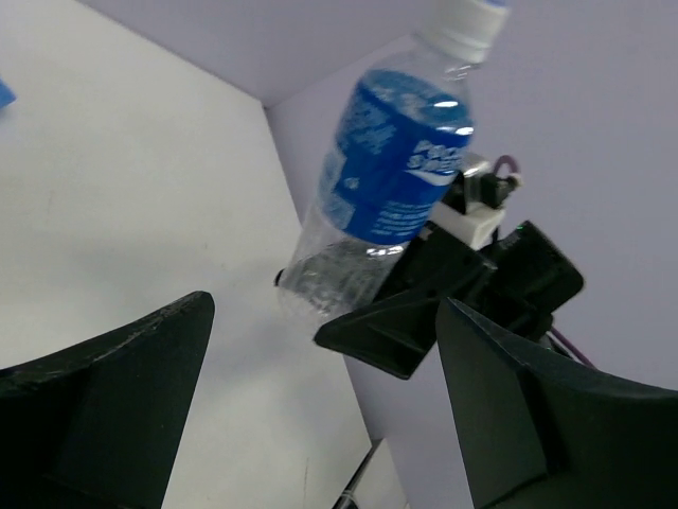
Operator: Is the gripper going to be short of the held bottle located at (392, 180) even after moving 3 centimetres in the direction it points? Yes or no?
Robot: Yes.
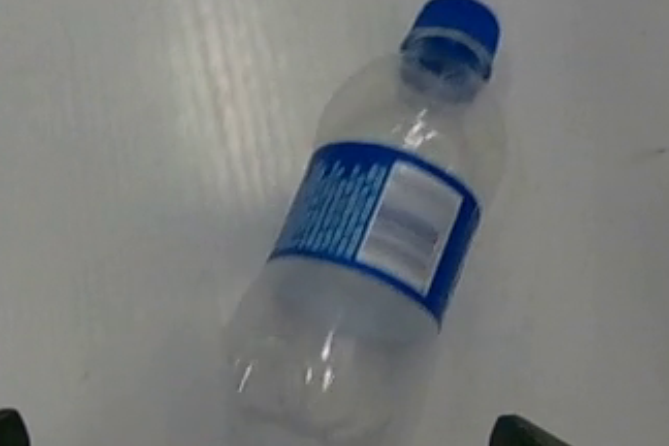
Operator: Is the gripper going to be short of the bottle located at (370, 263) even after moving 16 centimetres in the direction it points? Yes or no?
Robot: No.
